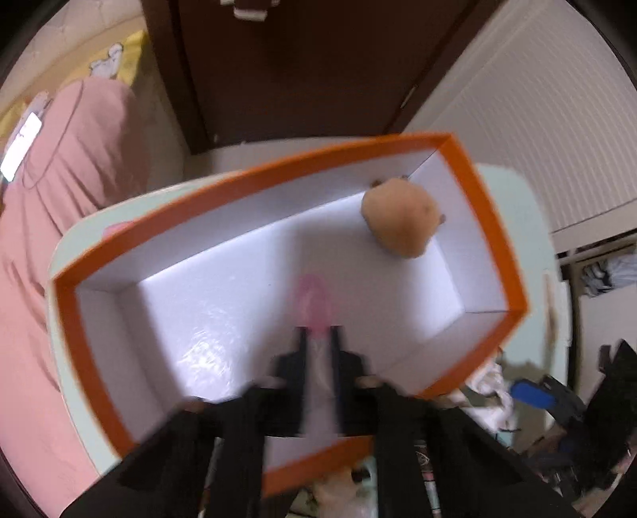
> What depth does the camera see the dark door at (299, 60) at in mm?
456 millimeters
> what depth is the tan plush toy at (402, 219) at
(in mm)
137 millimeters
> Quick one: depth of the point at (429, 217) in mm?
141 millimeters
